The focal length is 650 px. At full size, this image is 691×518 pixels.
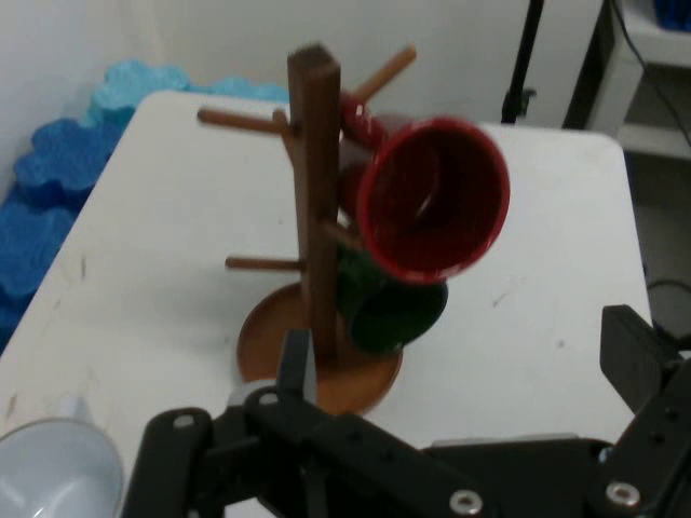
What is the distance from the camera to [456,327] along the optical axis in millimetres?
623

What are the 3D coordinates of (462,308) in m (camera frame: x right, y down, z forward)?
(0.113, 0.049, 0.637)

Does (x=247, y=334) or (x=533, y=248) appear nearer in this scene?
(x=247, y=334)

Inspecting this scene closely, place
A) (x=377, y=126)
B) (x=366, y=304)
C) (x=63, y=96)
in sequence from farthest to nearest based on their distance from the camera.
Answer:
(x=63, y=96)
(x=366, y=304)
(x=377, y=126)

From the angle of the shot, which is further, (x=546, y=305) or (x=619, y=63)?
(x=619, y=63)

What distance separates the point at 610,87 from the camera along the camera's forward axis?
119.8 cm

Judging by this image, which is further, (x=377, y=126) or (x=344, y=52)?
(x=344, y=52)

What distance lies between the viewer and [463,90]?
1286mm

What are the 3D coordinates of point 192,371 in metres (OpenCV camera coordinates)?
(-0.138, 0.102, 0.589)

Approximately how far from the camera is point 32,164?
0.79 metres

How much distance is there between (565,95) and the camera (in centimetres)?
123.7

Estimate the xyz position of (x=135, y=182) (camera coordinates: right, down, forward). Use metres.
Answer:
(-0.237, -0.085, 0.737)

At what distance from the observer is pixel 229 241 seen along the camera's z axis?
683 mm

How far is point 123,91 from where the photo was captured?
91.0 cm

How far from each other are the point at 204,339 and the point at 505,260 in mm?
312

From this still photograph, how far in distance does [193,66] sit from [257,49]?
14.0 cm

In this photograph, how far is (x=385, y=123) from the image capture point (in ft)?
1.32

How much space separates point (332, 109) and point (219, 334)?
1.010 ft

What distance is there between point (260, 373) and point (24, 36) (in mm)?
587

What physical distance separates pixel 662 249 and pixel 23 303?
1245 millimetres

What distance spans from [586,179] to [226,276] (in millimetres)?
420

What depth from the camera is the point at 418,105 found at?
1.32m

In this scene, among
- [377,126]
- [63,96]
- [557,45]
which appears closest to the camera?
[377,126]
